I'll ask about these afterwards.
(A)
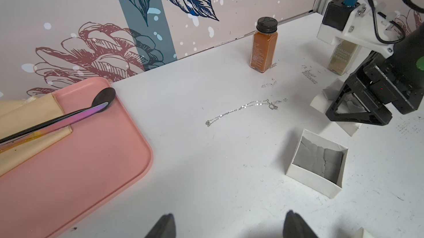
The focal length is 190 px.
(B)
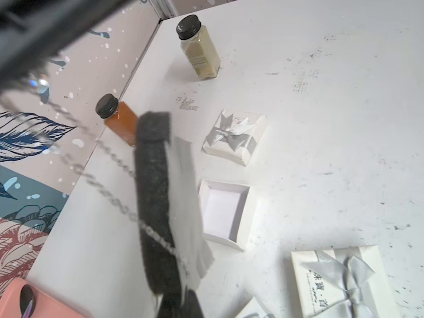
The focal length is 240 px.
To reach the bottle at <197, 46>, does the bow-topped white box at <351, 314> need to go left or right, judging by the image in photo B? left
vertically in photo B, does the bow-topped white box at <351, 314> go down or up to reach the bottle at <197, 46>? up
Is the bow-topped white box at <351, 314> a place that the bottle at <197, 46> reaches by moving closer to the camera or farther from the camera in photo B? closer
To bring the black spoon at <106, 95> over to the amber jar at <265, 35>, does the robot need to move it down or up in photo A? up
